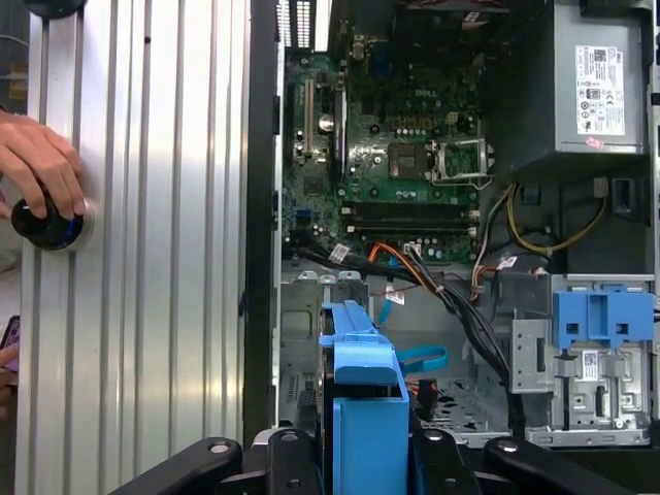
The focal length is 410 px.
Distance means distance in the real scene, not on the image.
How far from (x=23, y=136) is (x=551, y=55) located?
0.518 meters

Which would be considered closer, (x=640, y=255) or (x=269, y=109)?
(x=269, y=109)

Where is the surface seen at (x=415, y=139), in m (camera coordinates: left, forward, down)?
(-0.104, 0.484, -0.133)

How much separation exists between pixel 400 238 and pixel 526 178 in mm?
155

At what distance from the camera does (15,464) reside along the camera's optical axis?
468 mm

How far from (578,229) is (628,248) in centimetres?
9.4

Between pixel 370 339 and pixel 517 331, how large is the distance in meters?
0.247

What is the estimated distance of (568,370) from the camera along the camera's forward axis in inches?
13.05

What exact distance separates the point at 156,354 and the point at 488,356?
1.198ft

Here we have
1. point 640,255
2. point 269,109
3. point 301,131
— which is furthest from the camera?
point 301,131

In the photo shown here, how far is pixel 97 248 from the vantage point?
480mm

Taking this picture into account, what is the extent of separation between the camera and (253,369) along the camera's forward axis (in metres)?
0.311

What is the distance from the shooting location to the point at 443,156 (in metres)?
0.479

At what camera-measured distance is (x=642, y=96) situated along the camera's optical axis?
0.350 metres

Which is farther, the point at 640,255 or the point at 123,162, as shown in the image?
the point at 123,162

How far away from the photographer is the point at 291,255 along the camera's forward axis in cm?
47.0

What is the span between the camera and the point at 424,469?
0.320 ft

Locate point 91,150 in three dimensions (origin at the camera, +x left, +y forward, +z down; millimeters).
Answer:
(282, 484, -122)

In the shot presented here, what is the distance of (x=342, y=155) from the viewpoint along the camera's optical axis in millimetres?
408

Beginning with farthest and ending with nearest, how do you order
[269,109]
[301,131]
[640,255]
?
[301,131] > [640,255] > [269,109]

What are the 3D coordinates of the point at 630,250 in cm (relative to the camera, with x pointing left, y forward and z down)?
(-27.7, 37.0, -0.2)

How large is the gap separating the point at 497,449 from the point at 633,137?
0.358 m

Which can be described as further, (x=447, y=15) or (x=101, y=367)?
(x=101, y=367)
